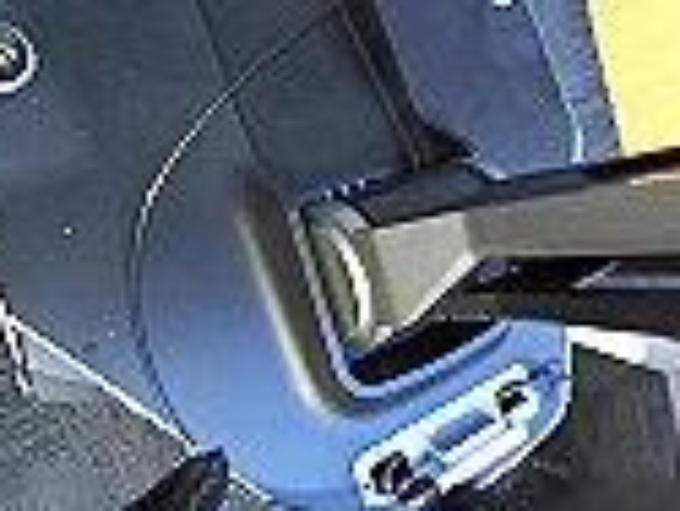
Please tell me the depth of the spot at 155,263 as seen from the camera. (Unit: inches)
15.4 inches

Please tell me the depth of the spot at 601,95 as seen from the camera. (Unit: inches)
47.3 inches

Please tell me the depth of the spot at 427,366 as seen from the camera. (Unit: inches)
18.4 inches

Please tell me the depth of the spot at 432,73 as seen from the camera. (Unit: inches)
21.7 inches

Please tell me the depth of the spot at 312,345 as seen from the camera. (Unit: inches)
16.5 inches

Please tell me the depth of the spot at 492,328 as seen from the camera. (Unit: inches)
20.1 inches

